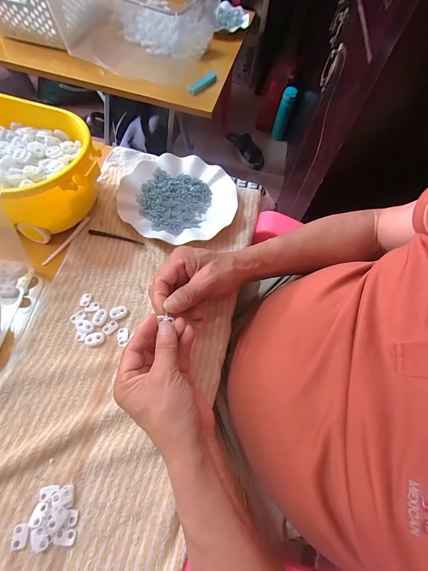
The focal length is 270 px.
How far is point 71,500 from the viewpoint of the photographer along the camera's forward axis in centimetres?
26.3

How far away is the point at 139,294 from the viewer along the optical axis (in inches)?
14.79

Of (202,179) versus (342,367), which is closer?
(342,367)

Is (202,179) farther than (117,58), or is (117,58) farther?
(117,58)

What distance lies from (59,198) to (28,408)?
0.812ft

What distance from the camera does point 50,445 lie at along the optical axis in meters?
0.277

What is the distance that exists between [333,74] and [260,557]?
32.40 inches

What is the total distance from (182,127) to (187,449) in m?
1.161

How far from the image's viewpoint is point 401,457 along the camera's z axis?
181 millimetres

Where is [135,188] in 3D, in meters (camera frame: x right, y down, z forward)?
(-0.126, -0.157, 0.446)

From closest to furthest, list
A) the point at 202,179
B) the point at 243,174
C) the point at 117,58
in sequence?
the point at 202,179, the point at 117,58, the point at 243,174

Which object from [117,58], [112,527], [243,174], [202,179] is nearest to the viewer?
[112,527]

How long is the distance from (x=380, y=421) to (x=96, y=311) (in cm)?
32.2

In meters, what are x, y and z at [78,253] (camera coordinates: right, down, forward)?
(-0.191, -0.045, 0.390)

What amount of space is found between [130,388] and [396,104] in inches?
21.37

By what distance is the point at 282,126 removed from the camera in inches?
54.35

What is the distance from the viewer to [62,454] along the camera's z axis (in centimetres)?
28.1

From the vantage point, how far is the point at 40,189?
0.320m

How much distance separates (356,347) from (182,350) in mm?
171

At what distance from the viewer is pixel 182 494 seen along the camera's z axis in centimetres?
21.9

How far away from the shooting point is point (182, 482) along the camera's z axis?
221mm

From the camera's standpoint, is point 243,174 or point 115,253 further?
point 243,174

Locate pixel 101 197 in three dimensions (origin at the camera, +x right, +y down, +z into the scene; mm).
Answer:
(-181, -140, 442)
